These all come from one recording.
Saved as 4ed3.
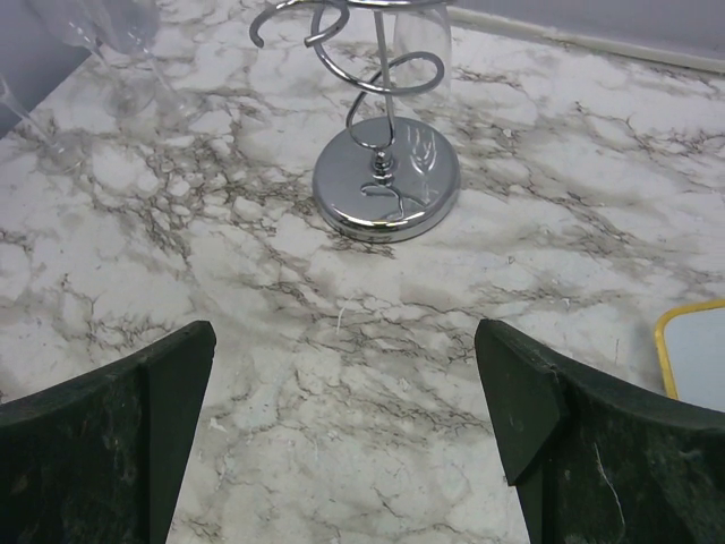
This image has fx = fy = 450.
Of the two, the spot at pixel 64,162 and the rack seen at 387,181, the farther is the spot at pixel 64,162.
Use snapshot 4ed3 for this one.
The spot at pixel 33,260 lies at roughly 47 centimetres from the camera.
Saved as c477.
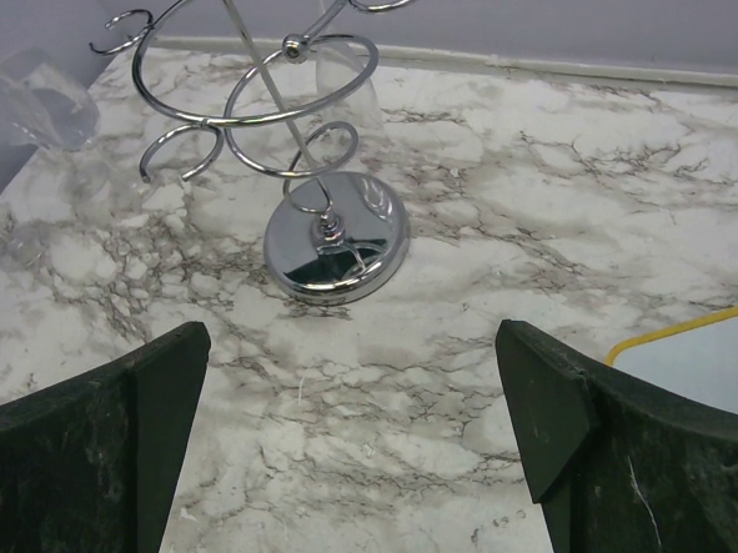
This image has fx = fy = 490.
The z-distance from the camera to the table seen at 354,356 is 43 centimetres.
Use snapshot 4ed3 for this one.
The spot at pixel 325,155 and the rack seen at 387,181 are 7 centimetres apart.
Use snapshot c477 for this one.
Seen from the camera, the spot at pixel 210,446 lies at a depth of 42 centimetres.
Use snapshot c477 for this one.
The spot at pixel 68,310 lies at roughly 53 centimetres from the camera.
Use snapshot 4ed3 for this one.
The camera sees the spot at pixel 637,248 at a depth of 38 centimetres.
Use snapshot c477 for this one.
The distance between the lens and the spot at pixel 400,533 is 36 centimetres.
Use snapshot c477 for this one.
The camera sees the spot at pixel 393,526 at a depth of 36 centimetres.
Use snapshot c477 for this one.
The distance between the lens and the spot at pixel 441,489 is 36 centimetres.
